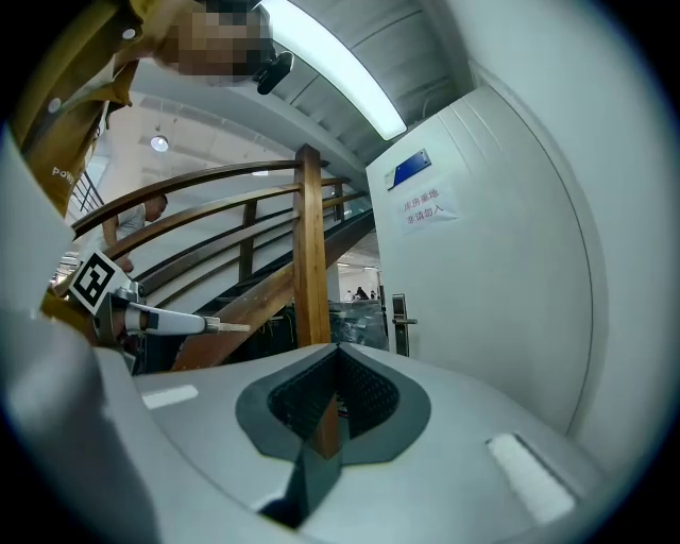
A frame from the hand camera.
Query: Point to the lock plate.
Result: column 398, row 322
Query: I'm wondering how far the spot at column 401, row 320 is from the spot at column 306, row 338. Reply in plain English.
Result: As the crow flies, the spot at column 306, row 338 to the spot at column 401, row 320 is 52 cm.
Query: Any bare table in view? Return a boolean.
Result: False
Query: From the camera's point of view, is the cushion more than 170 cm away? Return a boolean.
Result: I'd need a view that shows the cushion, and this one doesn't.
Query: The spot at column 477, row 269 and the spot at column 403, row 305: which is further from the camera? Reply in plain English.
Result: Between the spot at column 403, row 305 and the spot at column 477, row 269, the one that lies farther from the camera is the spot at column 403, row 305.
